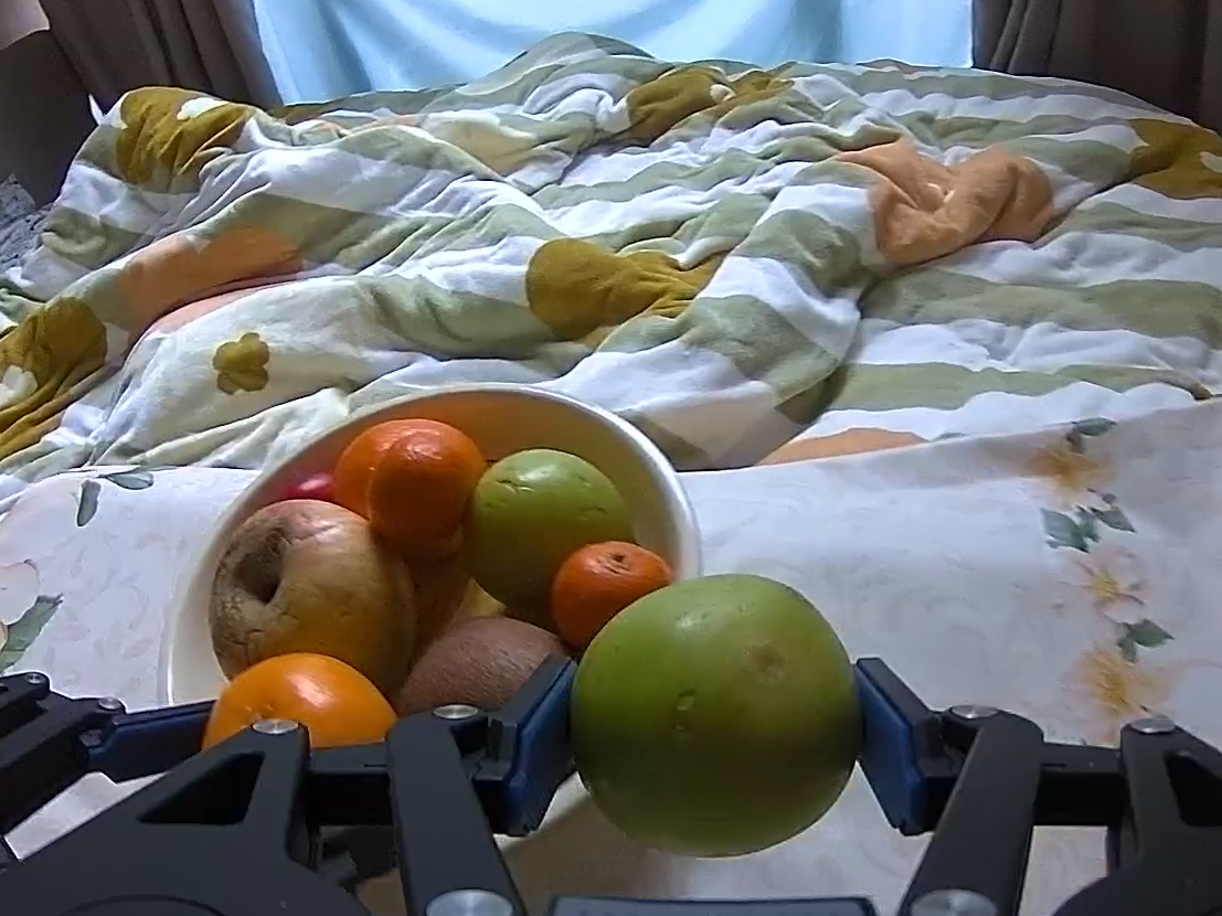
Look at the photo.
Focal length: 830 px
Horizontally in the photo, is the path from the green fruit at [718, 719] to the bowl at [503, 415] to the right or to the left? left
Estimate the width of the green fruit at [718, 719]: is it below 6 centimetres? yes
Compared with the bowl at [503, 415], is the green fruit at [718, 719] closer to the camera or farther from it? closer
Which vertical direction in the image is the bowl at [503, 415] from the green fruit at [718, 719]? Answer up or down. up
